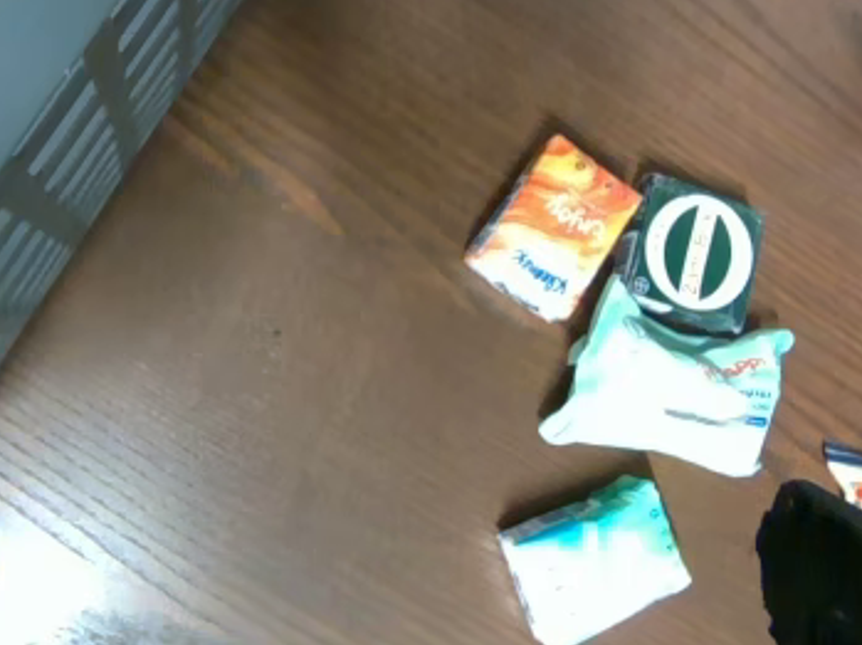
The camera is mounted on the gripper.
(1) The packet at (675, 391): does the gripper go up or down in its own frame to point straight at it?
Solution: down
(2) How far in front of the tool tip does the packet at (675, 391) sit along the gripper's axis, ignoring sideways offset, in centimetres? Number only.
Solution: 22.8
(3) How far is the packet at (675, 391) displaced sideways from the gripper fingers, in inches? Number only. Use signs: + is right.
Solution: 5.5
